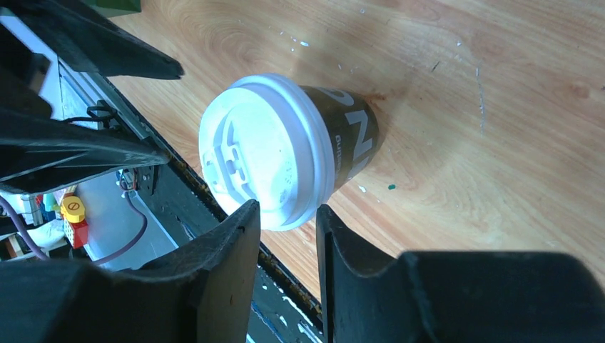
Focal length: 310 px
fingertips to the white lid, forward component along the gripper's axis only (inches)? 0.9 inches.
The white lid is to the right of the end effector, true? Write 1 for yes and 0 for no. 0
